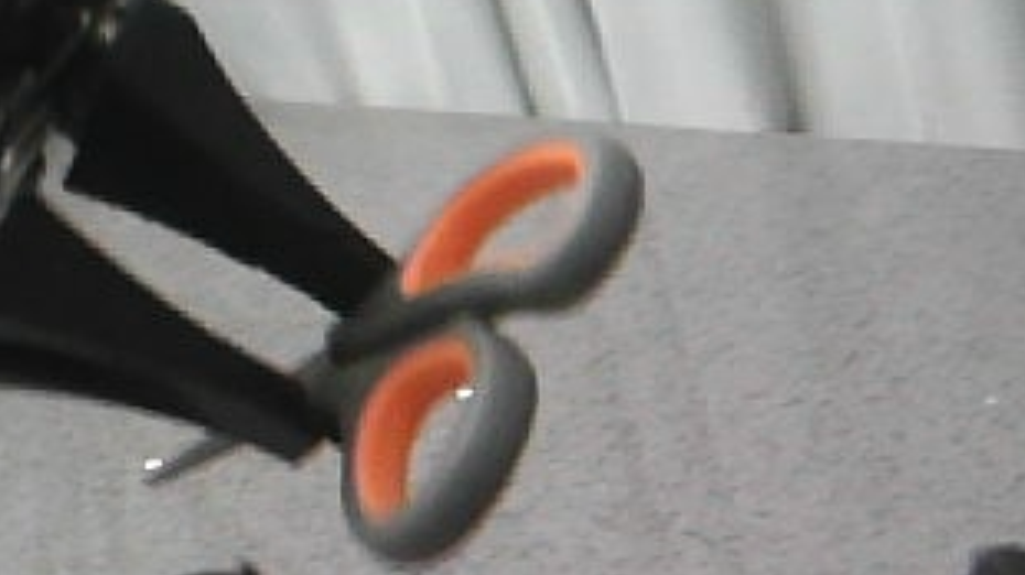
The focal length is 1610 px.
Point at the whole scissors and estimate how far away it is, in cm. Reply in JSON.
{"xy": [421, 345], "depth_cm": 31.8}
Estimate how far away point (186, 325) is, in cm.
31.7
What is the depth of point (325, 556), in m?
0.627
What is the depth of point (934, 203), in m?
0.739
